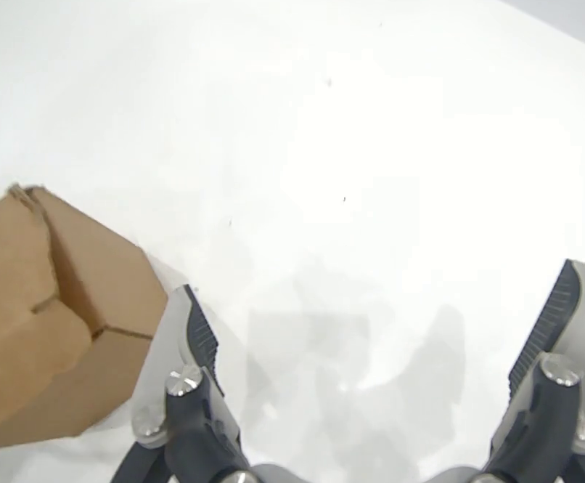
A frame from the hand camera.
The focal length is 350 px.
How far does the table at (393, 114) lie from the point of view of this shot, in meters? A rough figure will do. about 0.27 m
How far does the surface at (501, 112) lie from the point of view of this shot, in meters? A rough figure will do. about 0.26 m
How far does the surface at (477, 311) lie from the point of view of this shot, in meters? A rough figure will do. about 0.20 m
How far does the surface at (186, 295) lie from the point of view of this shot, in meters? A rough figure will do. about 0.11 m
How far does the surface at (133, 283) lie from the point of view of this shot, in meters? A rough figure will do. about 0.19 m
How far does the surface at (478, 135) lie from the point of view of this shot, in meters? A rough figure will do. about 0.25 m
